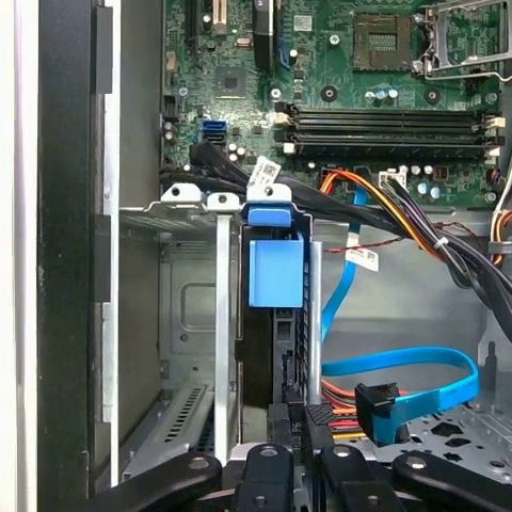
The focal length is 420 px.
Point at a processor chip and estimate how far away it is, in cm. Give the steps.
Location: (381, 34)
Edge pixels: (354, 41), (410, 43)
Span in pixels = sqrt((410 - 354)^2 + (43 - 41)^2) = 56 px
Real span ≈ 4.0 cm
Depth = focal length * real span / span in pixels = 420 * 4.0 / 56 = 30.0 cm
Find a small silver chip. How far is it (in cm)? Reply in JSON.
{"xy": [302, 21], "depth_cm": 30.5}
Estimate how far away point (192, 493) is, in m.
0.097
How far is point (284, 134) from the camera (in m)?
0.287
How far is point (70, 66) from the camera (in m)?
0.147
